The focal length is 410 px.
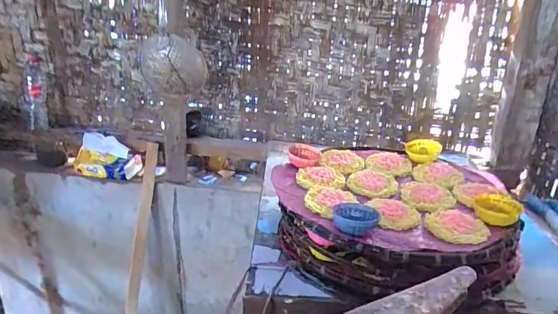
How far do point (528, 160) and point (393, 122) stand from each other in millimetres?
401

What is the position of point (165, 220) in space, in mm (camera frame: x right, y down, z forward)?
(-380, 211, 1380)

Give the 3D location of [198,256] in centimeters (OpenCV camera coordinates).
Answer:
(-27.8, 34.4, 142.8)

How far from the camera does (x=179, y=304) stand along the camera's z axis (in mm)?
1500

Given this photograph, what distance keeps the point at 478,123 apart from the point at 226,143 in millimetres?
798

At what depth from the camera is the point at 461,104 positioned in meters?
1.282

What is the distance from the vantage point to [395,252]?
498 mm

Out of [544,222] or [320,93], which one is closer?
[544,222]

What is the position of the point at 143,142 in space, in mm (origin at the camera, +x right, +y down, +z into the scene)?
(-432, -45, 1313)

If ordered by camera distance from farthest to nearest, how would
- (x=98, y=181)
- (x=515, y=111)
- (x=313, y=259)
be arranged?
(x=98, y=181) > (x=515, y=111) > (x=313, y=259)

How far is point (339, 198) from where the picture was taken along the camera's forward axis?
59.4cm

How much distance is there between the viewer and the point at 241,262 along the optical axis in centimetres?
139.3

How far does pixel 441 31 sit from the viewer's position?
3.963ft

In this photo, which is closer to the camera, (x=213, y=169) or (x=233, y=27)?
(x=233, y=27)

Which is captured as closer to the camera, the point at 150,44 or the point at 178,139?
the point at 150,44

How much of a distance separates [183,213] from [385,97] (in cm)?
75.6

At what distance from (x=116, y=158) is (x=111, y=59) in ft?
1.017

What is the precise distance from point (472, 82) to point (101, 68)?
115.0cm

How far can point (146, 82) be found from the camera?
1.316m

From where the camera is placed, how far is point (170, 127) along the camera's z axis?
1319 millimetres

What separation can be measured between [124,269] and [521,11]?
143.0 centimetres

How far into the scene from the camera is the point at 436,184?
678mm

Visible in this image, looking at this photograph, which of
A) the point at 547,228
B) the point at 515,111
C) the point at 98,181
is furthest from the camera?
the point at 98,181
